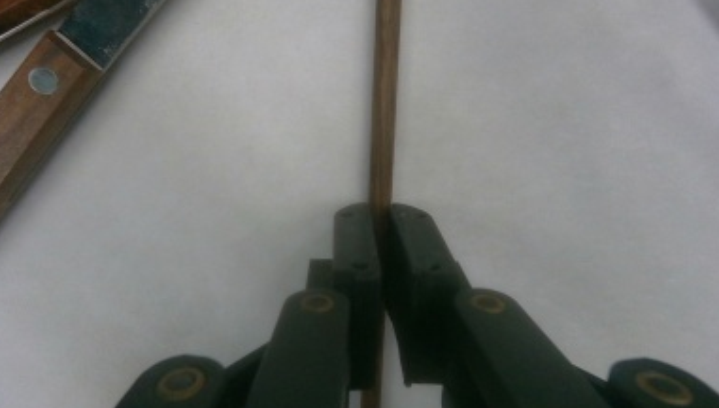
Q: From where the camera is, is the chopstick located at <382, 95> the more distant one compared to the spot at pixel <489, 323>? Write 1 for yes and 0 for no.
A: 1
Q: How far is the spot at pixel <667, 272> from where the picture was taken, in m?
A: 0.118 m
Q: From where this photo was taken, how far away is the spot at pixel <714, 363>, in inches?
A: 4.8 in
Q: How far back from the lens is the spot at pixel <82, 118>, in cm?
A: 10.2 cm
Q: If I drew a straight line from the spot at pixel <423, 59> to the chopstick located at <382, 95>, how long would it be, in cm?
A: 1.4 cm
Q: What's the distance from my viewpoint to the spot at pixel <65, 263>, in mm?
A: 105 mm
